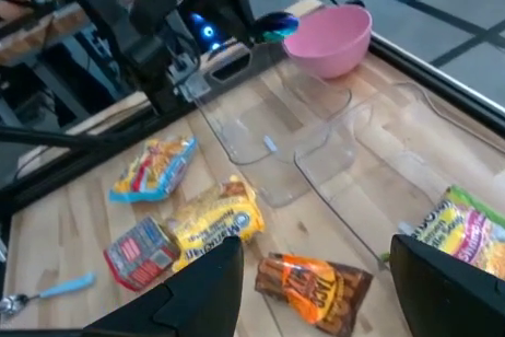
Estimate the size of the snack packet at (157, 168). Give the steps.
Physical span ≈ 13.0 cm
Opposite edges: (132, 202), (182, 136)
Apparent span = √((182 − 132)² + (202 − 136)²) = 83 px
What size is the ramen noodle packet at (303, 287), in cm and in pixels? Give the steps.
Physical span ≈ 11.6 cm
Opposite edges: (258, 271), (359, 307)
Apparent span = √((359 − 258)² + (307 − 271)²) = 107 px
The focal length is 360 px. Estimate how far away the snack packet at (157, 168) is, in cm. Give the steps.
Distance from the camera = focal length × physical span ÷ apparent span = 360 × 13.0 ÷ 83 = 56.4 cm
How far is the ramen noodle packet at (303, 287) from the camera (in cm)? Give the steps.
Distance from the camera = focal length × physical span ÷ apparent span = 360 × 11.6 ÷ 107 = 39.0 cm
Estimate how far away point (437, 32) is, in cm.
205.5
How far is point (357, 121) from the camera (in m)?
0.54
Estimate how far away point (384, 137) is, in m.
0.51
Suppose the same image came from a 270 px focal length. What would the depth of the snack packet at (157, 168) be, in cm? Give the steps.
Distance from the camera = focal length × physical span ÷ apparent span = 270 × 13.0 ÷ 83 = 42.3 cm
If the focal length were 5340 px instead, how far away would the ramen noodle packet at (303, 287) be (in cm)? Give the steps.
Distance from the camera = focal length × physical span ÷ apparent span = 5340 × 11.6 ÷ 107 = 578.9 cm
